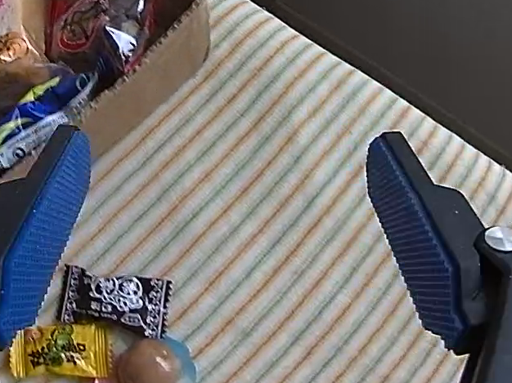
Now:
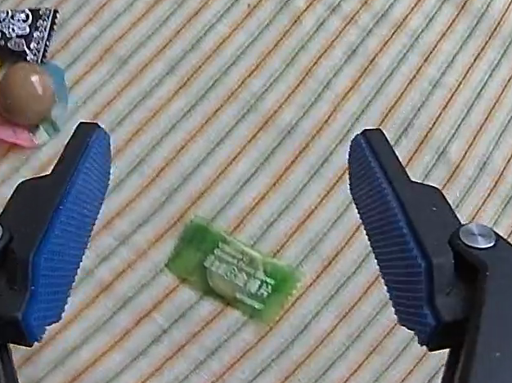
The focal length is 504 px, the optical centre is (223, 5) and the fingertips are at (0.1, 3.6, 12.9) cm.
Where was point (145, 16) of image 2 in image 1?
[266, 287]
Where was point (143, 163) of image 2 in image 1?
out of view
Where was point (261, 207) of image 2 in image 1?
out of view
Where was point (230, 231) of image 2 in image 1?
out of view
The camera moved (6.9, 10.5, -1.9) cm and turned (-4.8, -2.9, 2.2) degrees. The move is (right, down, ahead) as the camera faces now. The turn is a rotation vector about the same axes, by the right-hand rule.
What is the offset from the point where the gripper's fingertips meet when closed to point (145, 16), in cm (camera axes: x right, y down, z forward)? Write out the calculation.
Match in image 1: (266, 287)
Lens distortion: too large to triangulate
Estimated depth ~ 22.9 cm
Right of the camera = (x - centre x) * depth / focal length = (145 - 223) * 22.9 / 504 = -3.5 cm
Down from the camera = (y - centre y) * depth / focal length = (16 - 5) * 22.9 / 504 = 0.5 cm
From the fingertips = (right, down, depth) - fingertips = (-3.5, 0.5, 22.9) - (0.1, 3.6, 12.9) = (-3.6, -3.1, 10.0) cm
If I closed now, would that point be between the fingertips? no
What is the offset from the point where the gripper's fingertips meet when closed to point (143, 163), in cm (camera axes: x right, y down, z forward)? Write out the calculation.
Match in image 1: out of view, so can't triangulate
Estimated depth ~ 19.4 cm
Right of the camera ~ -3.2 cm
Down from the camera ~ 6.4 cm
From the fingertips = (right, down, depth) - fingertips = (-3.2, 6.4, 19.4) - (0.1, 3.6, 12.9) = (-3.3, 2.8, 6.5) cm
If I closed now, would that point be between the fingertips? no
